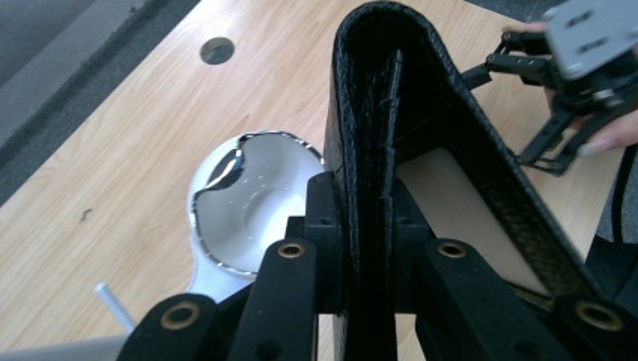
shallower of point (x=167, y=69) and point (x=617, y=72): point (x=617, y=72)
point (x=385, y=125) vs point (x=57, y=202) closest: point (x=385, y=125)
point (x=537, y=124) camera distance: 390 mm
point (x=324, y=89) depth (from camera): 426 mm
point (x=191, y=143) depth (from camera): 409 mm
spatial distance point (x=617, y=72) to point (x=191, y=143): 411 mm
